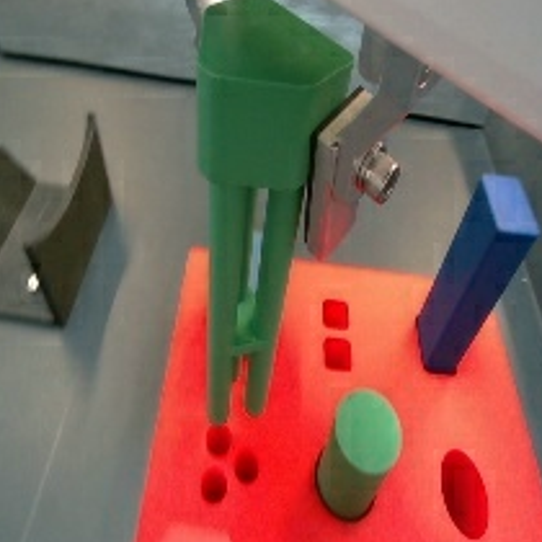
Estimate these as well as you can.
Say the depth of point 251,89. Report lengths in centimeters. Return JSON. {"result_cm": 10.9}
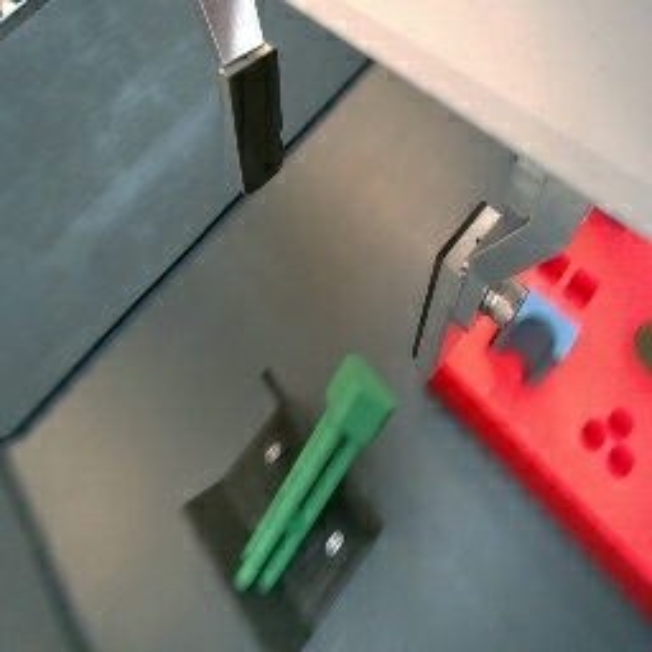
Say the depth of point 373,342. Report lengths in centimeters. Return JSON. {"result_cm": 37.6}
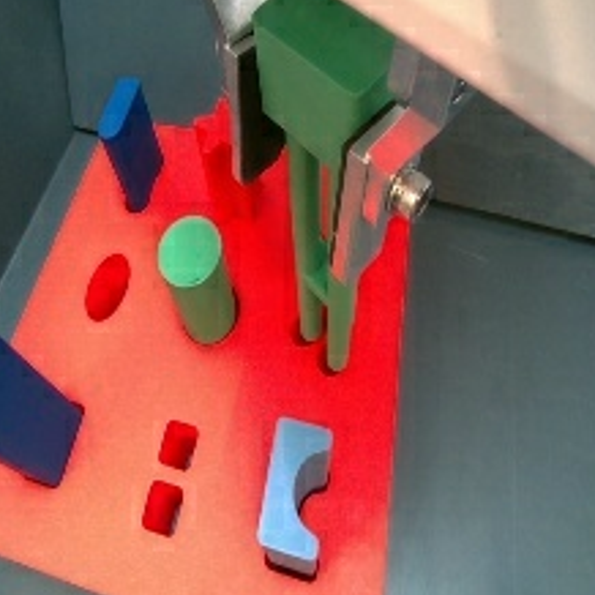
Say the depth of point 15,25. Report lengths in centimeters. Return JSON. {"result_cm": 32.6}
